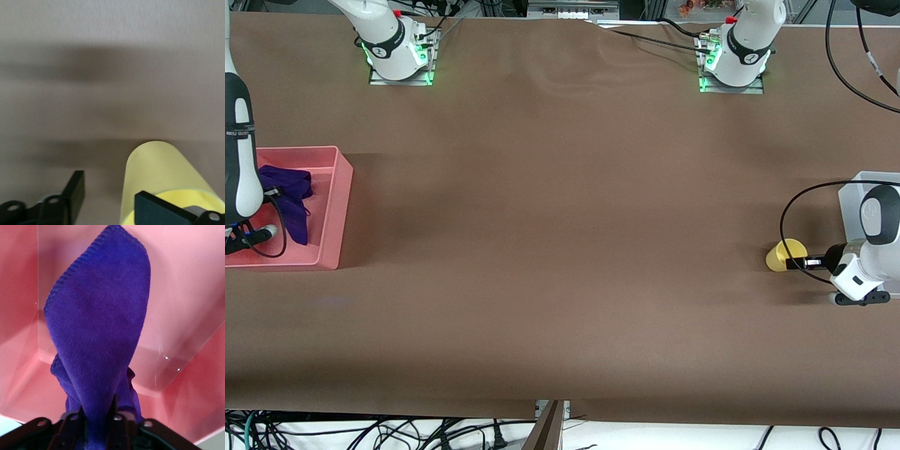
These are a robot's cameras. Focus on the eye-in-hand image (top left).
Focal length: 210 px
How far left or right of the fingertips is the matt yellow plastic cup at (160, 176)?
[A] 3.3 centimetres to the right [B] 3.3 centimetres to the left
A
